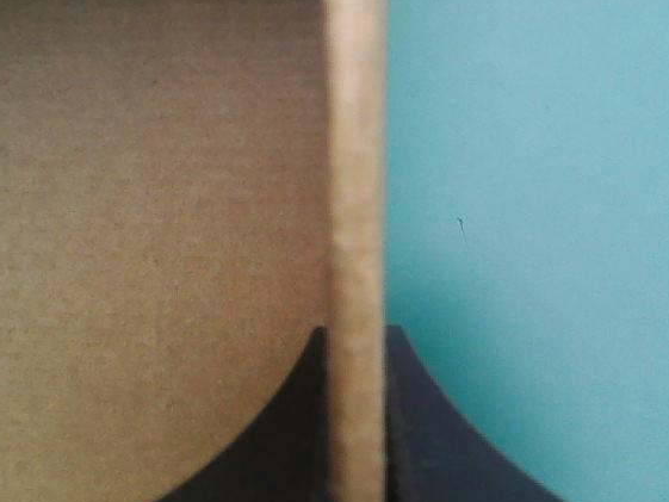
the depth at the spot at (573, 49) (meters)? 0.355 meters
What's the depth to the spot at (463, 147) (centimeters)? 35.6 centimeters
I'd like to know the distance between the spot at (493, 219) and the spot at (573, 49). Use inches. 4.7 inches
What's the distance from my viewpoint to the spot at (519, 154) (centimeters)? 34.7 centimeters
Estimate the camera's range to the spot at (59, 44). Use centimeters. 14.1 centimeters
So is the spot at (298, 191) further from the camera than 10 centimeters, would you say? Yes
